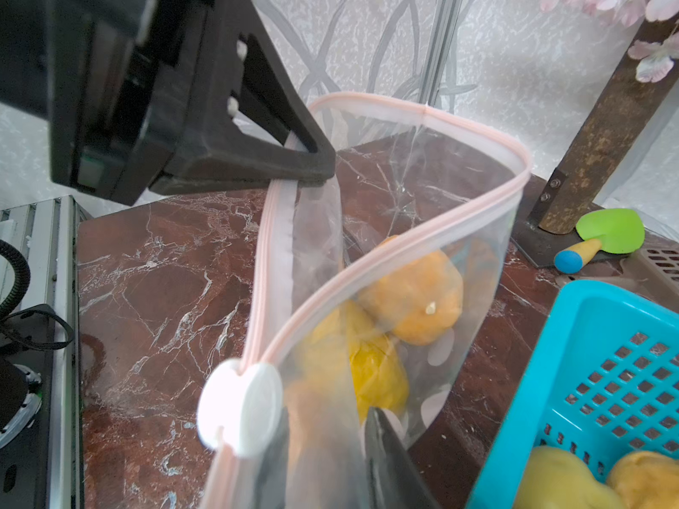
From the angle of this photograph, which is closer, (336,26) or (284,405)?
(284,405)

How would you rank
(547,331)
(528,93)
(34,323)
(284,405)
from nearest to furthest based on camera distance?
1. (284,405)
2. (547,331)
3. (34,323)
4. (528,93)

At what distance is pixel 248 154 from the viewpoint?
0.315 ft

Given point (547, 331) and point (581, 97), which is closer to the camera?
point (547, 331)

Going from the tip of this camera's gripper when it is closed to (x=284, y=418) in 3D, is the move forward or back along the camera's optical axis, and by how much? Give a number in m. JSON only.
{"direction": "back", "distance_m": 0.022}

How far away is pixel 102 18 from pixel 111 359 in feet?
0.969

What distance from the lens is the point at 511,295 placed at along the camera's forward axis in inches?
13.39

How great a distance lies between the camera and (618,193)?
0.488 m

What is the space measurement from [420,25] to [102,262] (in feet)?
2.257

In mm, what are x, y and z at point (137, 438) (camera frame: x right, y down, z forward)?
(-157, 133, 211)

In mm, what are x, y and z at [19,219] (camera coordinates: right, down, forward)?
(-442, -45, 371)

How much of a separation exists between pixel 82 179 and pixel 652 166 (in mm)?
662

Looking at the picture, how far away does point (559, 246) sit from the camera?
1.316ft

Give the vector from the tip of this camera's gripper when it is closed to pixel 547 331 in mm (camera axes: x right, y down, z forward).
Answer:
(130, -8, 84)

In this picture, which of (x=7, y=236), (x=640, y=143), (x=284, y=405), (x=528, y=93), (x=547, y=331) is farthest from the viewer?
(x=528, y=93)

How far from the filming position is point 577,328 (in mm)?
214

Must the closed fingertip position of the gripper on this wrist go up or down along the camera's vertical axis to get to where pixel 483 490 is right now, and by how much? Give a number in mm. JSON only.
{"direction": "down", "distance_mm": 40}

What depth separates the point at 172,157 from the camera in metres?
0.082

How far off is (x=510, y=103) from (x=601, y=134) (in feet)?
0.927

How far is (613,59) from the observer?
44.5 centimetres

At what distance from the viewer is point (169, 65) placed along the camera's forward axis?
7.5cm

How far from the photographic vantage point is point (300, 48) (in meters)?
0.492

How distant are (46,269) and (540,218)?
24.95 inches

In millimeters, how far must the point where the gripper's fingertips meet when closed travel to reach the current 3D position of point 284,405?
29

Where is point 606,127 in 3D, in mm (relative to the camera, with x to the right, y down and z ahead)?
(293, -130, 330)

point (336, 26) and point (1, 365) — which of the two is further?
point (336, 26)

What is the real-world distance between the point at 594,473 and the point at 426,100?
68.0 centimetres
